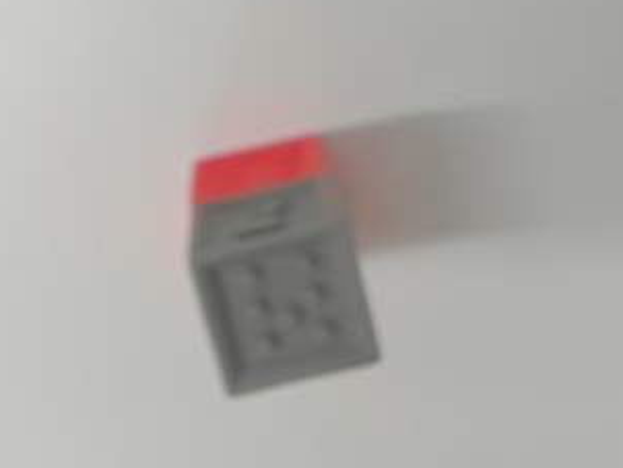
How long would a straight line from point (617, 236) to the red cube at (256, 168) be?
Estimated: 17 centimeters.
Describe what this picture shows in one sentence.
A blurry view from above of a grey block with round bumps on one face and a red part at its far end, on a plain pale surface with a shadow to the right.
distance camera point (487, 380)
I'd estimate 49 centimeters.
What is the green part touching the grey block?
It's red, not green.
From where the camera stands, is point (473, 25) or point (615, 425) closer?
I'd say point (473, 25).
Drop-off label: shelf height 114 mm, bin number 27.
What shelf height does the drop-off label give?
The label gives a shelf height of 114 mm.
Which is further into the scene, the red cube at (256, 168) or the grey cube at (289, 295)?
The red cube is farther.
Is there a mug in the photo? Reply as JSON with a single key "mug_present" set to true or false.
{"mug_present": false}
